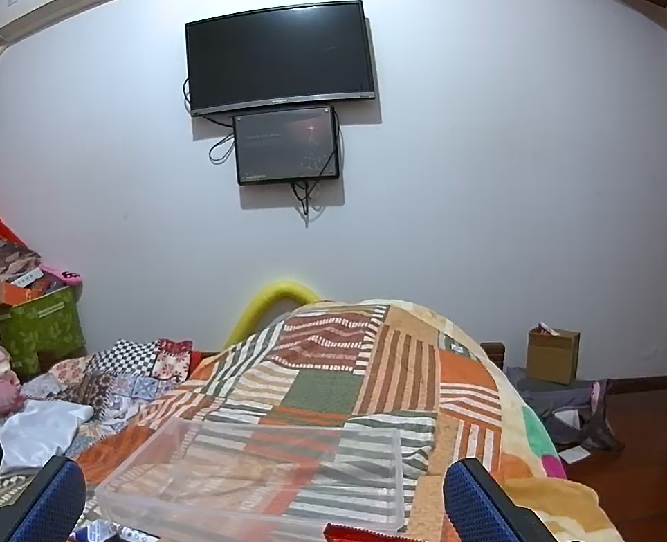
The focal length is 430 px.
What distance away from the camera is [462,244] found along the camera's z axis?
1703 mm

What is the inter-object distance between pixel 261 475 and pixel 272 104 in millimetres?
1447

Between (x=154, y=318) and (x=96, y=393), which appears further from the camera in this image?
(x=154, y=318)

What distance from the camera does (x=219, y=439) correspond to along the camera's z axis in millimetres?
515

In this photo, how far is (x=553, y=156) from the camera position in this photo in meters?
1.625

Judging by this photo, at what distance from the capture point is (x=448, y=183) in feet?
5.468

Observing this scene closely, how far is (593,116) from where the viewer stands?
1583 mm

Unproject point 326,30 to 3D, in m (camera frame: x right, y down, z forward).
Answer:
(0.013, -0.966, 1.519)

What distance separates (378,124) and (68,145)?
1.398 metres

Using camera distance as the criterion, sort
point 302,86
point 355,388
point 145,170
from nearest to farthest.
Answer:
point 355,388 < point 302,86 < point 145,170

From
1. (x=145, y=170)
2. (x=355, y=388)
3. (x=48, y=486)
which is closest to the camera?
(x=48, y=486)

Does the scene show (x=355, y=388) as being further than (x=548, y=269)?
No

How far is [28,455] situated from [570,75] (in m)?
2.285

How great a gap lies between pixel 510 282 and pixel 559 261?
256 millimetres

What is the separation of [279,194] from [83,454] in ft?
4.342

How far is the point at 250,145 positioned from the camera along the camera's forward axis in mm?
1601

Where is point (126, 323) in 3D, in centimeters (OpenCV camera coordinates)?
(-95.3, 22.5, 181.2)

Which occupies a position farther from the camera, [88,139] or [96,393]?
[88,139]

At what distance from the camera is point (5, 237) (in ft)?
5.686

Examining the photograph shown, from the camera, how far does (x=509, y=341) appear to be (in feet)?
5.780

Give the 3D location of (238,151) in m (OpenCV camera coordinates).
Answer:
(-0.354, -0.473, 1.607)

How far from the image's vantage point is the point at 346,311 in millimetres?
878

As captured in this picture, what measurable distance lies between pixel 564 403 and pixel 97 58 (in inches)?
96.47
